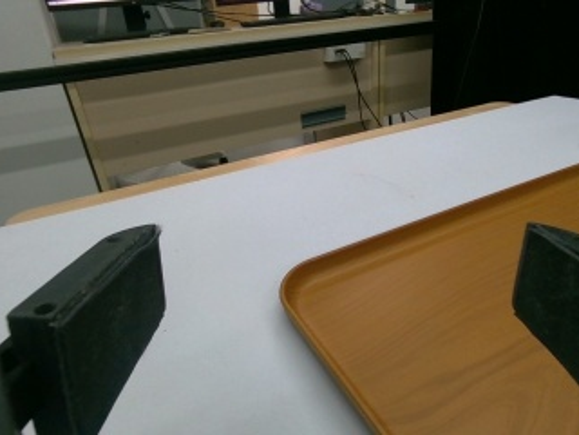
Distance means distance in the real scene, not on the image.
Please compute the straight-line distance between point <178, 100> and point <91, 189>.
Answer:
Just about 41.4 cm.
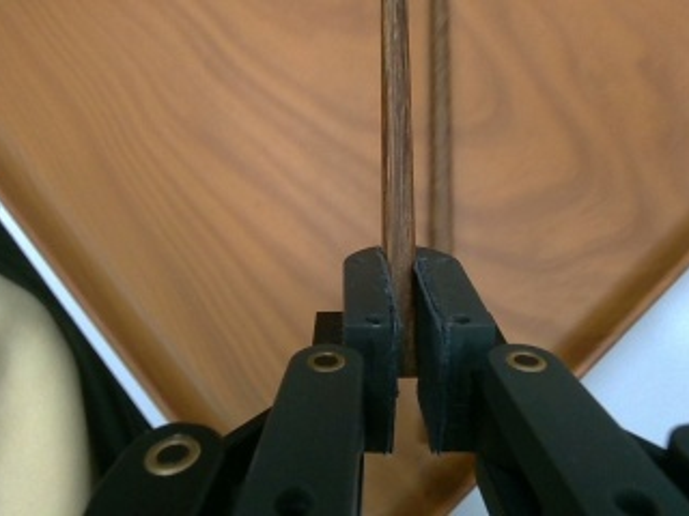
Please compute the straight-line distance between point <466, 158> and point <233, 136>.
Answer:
Just about 7.9 cm.
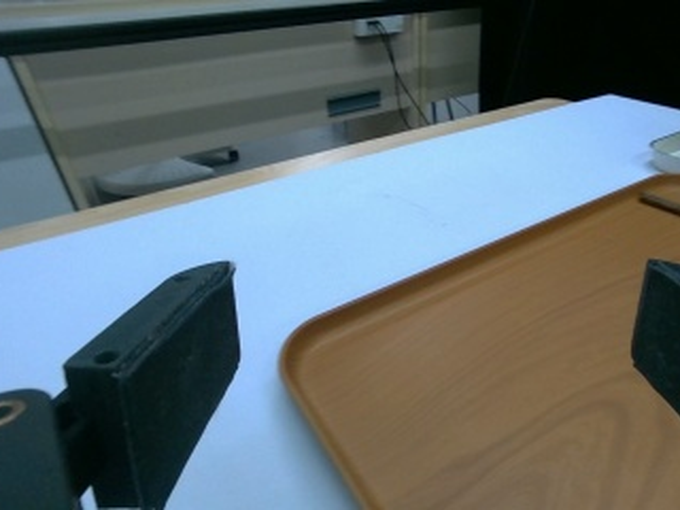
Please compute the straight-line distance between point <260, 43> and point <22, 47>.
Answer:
Just about 61.2 cm.
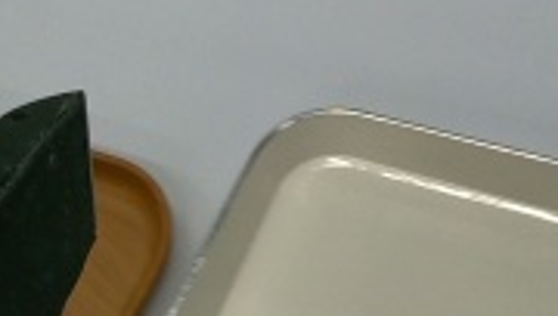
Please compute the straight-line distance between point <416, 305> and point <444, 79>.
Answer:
Just about 9.5 cm.
